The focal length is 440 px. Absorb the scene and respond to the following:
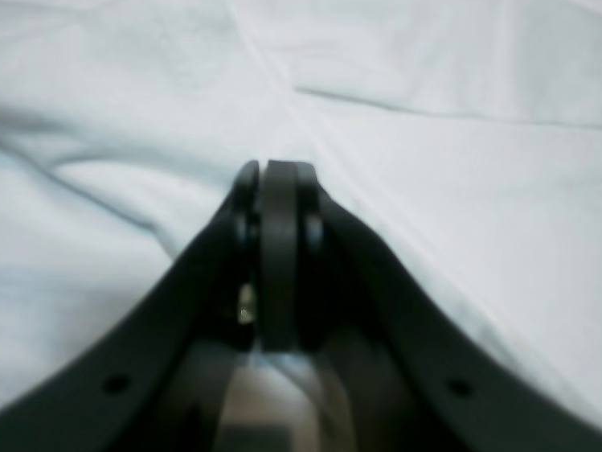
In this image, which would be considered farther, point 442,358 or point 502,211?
point 502,211

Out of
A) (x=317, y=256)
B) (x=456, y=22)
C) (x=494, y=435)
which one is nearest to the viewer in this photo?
(x=494, y=435)

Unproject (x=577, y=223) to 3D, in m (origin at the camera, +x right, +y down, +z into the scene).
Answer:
(0.077, -0.001, 0.125)

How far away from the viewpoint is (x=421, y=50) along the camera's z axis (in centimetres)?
13.5

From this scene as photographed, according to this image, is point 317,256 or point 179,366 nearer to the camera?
point 179,366

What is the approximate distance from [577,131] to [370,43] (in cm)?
6.6

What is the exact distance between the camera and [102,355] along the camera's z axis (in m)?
0.06

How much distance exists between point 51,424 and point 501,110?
0.13 metres

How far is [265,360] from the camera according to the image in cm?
9.9

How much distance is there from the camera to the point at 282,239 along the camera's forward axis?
92 millimetres

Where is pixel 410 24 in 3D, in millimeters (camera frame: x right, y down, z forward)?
(33, -62, 136)

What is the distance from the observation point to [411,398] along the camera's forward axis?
6.0 cm

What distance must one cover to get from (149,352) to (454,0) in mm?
135

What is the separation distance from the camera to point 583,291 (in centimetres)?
12.1

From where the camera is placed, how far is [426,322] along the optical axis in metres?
0.07

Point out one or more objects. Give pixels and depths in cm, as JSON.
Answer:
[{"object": "white cloth", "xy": [493, 181], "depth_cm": 12.6}]

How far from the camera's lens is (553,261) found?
0.401 ft
